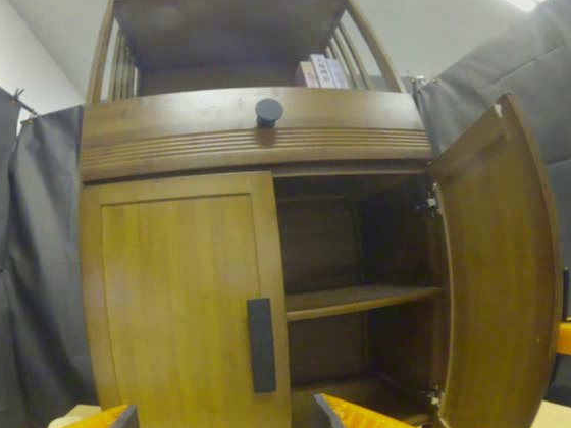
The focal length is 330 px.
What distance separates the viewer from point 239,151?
341 millimetres

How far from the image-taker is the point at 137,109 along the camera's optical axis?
32.7cm

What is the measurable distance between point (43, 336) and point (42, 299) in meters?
0.138

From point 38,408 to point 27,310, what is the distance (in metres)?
0.393

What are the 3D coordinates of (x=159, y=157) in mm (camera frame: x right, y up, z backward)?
(-129, 69, -318)

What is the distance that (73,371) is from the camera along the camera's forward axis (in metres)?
0.720

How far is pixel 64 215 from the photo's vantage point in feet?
2.716

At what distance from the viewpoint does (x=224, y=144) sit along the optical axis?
0.338 meters

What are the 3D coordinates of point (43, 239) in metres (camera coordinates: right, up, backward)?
(-0.725, -0.079, -0.787)

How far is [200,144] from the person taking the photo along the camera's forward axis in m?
0.332

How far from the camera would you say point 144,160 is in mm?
314

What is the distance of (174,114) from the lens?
33.4cm
